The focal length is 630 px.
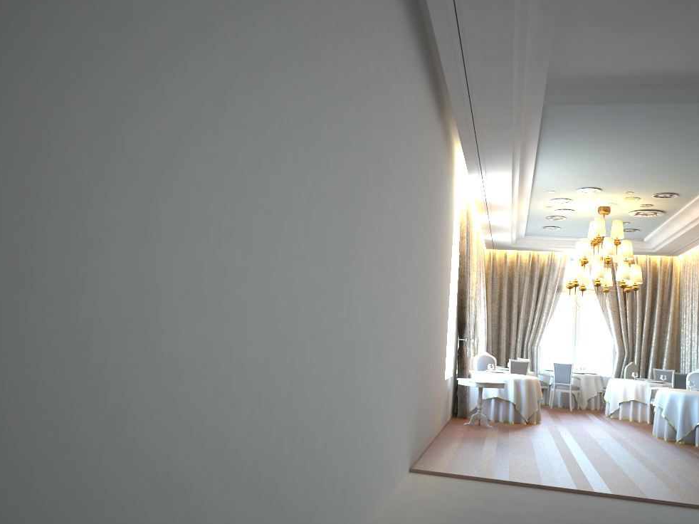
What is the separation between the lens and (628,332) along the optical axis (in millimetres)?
16657

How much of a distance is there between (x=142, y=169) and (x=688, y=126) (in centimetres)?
812

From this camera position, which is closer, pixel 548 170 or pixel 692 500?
pixel 692 500

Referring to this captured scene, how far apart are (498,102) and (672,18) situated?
1.83m

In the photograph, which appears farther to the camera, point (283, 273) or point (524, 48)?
point (524, 48)

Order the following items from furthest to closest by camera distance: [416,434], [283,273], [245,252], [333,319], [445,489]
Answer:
[416,434], [445,489], [333,319], [283,273], [245,252]

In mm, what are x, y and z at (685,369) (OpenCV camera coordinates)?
(8320, 2674, 15629)

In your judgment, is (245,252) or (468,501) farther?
(468,501)

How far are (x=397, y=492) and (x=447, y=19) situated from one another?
4216mm

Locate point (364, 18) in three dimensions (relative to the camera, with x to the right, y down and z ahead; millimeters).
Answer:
(97, -1540, 3998)

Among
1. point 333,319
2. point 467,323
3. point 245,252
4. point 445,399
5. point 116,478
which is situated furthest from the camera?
point 467,323

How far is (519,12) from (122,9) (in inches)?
172

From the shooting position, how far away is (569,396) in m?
15.4

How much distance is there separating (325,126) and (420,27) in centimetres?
336

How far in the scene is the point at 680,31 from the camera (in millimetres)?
6198

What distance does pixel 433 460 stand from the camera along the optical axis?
7282 millimetres

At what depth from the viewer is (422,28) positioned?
6.28 m

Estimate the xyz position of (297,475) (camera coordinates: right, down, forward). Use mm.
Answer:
(-256, 1045, 3086)

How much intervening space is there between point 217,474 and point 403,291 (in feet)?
12.5

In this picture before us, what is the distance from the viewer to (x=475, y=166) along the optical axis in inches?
379

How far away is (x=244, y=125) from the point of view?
232 centimetres

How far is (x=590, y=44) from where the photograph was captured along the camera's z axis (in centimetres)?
659

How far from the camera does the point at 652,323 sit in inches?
661
